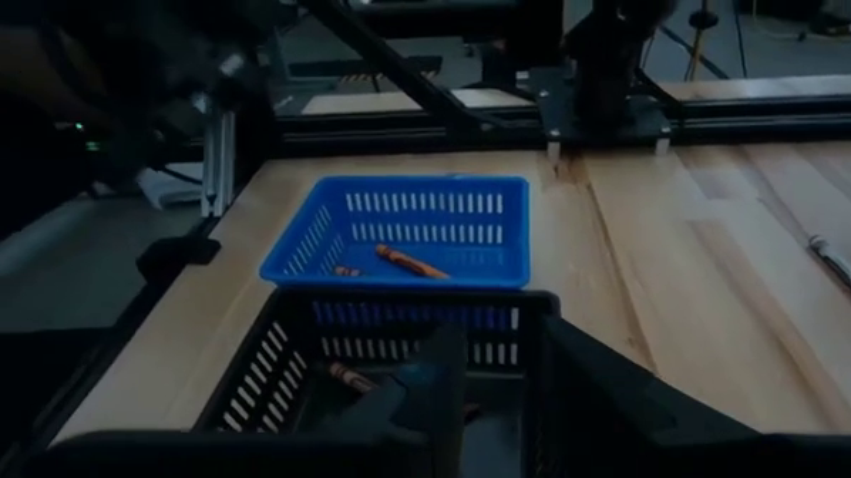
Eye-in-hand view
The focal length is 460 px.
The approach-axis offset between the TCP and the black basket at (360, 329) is 5.3 in.
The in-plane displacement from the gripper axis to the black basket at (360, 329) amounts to 2.6 in left and 2.9 in down.
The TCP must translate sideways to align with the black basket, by 2.6 in left.
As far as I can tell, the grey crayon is 12.2 in from the camera.
